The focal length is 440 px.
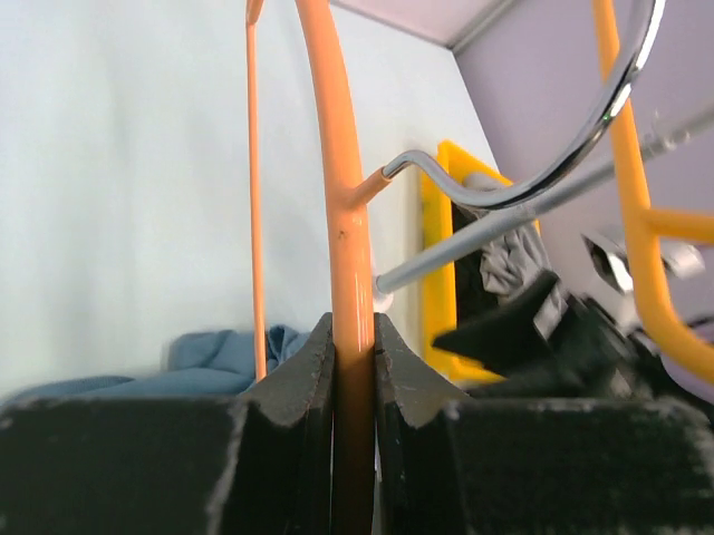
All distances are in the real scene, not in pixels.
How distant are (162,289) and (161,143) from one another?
0.538 feet

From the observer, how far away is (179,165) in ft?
1.533

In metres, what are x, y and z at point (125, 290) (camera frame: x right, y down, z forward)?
(-0.214, 0.018, 0.393)

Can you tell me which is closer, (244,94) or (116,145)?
(116,145)

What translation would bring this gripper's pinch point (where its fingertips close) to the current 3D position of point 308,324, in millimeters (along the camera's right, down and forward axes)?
(-58, 44, 348)

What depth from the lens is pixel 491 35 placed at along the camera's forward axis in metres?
0.939

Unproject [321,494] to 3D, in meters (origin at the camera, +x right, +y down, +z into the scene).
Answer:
(-0.007, 0.040, 0.078)

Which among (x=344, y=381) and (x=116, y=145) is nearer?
(x=344, y=381)

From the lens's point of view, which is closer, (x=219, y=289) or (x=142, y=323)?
(x=142, y=323)

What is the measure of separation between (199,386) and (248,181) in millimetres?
250

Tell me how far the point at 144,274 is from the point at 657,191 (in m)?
0.794

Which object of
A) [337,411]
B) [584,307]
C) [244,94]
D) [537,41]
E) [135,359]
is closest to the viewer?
[337,411]

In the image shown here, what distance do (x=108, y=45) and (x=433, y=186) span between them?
1.500 feet

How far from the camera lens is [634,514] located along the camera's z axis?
2.9 centimetres

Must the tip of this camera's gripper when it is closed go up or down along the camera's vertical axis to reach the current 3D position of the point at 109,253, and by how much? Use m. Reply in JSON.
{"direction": "up", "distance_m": 0.033}

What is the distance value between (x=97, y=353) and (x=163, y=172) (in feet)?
0.644

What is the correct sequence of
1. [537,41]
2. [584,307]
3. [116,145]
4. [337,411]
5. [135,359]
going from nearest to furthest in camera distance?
[337,411] < [584,307] < [135,359] < [116,145] < [537,41]

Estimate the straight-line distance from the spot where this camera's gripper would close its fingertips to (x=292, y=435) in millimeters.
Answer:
101

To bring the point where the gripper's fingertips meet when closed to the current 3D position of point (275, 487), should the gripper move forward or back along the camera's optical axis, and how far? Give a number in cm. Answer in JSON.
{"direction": "back", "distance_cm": 9.6}

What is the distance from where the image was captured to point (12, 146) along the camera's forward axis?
37.7 centimetres

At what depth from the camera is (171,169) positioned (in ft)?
1.511

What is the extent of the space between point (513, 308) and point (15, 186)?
0.437 m

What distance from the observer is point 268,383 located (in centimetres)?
8.7

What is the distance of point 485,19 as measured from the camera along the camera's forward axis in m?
0.933

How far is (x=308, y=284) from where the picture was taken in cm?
51.6

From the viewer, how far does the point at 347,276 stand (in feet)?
0.408

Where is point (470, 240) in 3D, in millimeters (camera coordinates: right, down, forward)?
(104, -29, 416)
